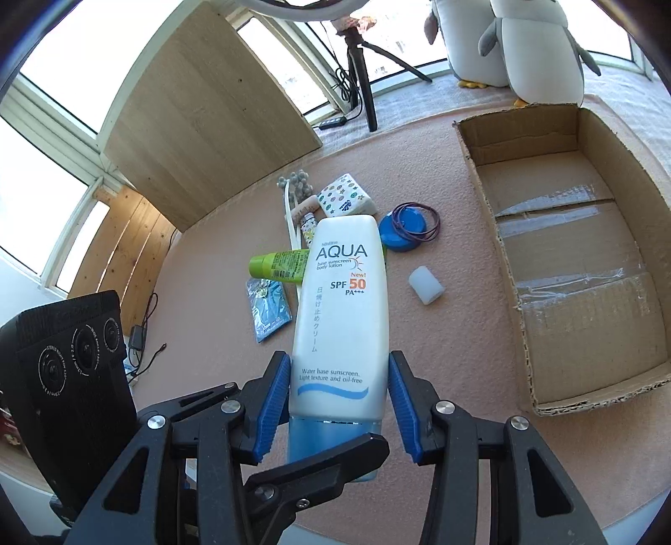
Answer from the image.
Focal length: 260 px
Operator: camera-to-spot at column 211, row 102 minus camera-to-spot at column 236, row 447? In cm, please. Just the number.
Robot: 30.4
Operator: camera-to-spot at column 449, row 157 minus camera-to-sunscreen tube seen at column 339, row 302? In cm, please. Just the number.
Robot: 14.5
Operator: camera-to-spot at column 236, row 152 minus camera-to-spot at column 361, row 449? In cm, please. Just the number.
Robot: 39.1
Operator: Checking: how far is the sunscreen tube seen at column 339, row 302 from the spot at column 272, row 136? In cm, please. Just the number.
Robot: 45.7
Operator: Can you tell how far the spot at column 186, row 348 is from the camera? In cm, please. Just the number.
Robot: 41.2
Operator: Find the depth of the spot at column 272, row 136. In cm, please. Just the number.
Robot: 43.3
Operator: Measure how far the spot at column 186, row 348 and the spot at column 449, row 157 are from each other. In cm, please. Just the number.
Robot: 51.7
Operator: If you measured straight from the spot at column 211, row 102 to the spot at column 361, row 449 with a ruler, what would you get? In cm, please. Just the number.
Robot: 57.7
